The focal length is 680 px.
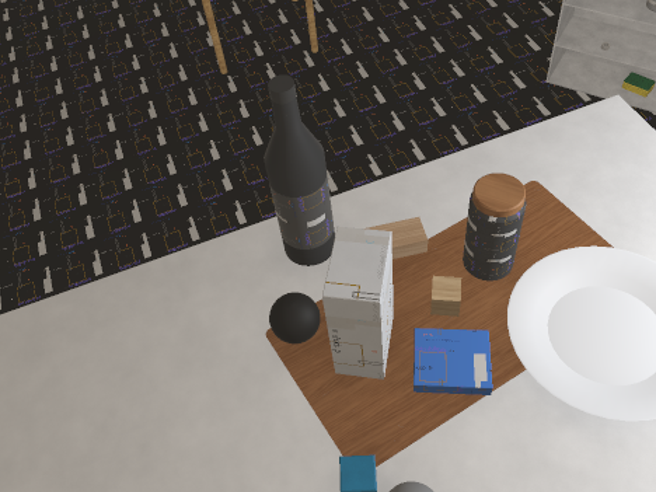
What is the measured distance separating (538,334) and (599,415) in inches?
4.91

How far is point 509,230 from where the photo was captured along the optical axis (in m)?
0.846

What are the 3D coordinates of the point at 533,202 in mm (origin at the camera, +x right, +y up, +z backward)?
(302, 64, -1013)

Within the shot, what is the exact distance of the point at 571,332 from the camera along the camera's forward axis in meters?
0.877

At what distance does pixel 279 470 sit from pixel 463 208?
46.2cm

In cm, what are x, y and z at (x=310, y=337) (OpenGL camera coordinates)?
(-2.3, -11.7, -87.8)

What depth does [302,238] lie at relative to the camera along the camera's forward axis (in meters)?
0.929

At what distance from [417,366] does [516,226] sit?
21.2 centimetres

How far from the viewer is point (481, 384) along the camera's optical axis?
2.714ft

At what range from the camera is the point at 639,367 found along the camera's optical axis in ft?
2.758

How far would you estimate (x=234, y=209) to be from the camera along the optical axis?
2310 millimetres

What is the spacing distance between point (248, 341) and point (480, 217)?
0.342 m

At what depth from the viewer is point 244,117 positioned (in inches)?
101.73

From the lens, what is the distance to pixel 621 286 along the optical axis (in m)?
0.909

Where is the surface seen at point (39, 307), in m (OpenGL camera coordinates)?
(-0.414, -0.089, -0.978)

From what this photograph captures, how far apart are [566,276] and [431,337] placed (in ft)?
0.682

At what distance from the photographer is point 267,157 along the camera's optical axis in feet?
2.765

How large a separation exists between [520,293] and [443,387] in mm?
169
